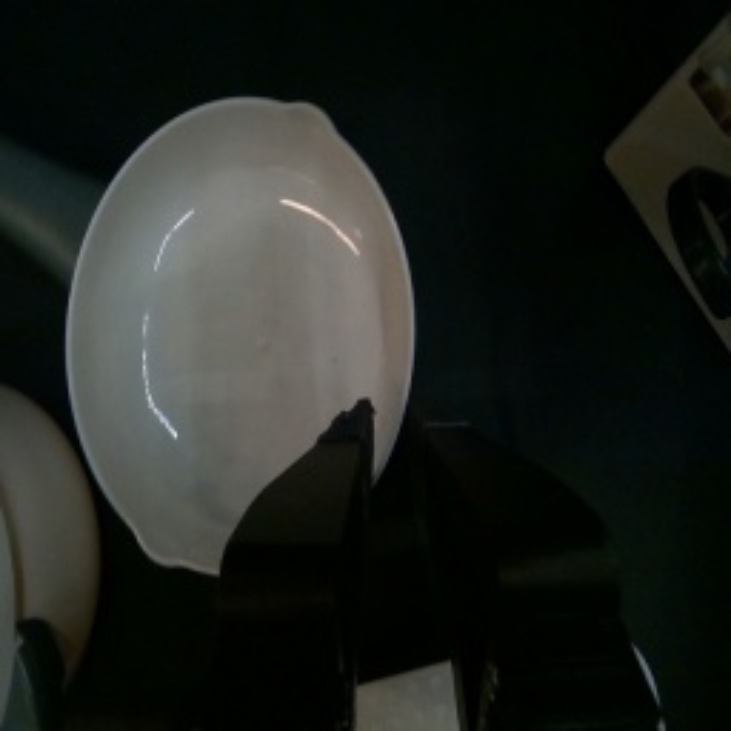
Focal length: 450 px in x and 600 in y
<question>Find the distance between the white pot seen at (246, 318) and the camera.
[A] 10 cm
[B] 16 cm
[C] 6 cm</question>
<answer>B</answer>
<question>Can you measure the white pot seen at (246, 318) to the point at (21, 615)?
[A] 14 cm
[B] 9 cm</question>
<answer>B</answer>
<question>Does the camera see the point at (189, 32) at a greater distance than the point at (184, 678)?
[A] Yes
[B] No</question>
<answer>A</answer>
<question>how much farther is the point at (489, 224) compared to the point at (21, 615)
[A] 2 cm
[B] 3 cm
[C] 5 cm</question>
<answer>B</answer>
